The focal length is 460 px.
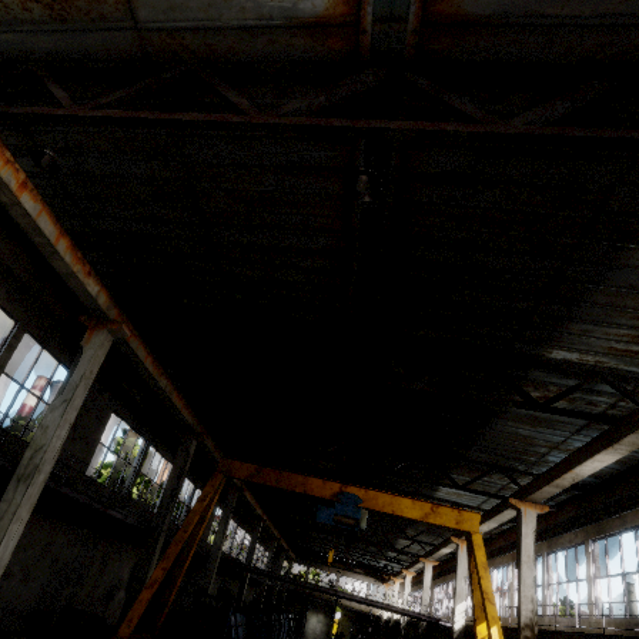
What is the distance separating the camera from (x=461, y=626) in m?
21.1

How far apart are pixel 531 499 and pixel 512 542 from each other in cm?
1122

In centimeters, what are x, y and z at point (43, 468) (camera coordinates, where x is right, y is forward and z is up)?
(-593, 889, -321)

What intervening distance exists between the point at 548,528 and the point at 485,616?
29.3 feet

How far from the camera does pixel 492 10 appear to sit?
20.3ft

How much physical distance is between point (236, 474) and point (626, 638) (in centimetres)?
1168

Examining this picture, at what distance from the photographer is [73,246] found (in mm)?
9209

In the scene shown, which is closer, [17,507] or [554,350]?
[17,507]

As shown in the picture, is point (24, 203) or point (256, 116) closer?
point (256, 116)

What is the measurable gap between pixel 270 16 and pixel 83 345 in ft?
25.8

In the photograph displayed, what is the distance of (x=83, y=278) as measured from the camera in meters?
9.63

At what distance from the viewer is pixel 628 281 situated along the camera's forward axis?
9.32 meters

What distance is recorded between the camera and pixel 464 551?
22963mm

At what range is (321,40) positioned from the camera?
674 cm

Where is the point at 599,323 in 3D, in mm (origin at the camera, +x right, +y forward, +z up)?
(5810, 10422, -169)

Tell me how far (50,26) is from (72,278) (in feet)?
15.0

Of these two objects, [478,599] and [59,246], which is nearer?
[59,246]

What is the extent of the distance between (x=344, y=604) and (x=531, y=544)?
51.7 meters

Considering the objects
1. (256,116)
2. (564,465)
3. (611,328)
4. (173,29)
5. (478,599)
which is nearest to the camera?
(256,116)

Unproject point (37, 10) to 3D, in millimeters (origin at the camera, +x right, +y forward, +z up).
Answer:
(-4264, 6856, 4588)

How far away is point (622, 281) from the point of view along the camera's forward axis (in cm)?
935

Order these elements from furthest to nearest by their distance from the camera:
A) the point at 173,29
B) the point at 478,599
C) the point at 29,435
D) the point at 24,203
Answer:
the point at 29,435
the point at 478,599
the point at 24,203
the point at 173,29

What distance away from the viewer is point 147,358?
1286 cm
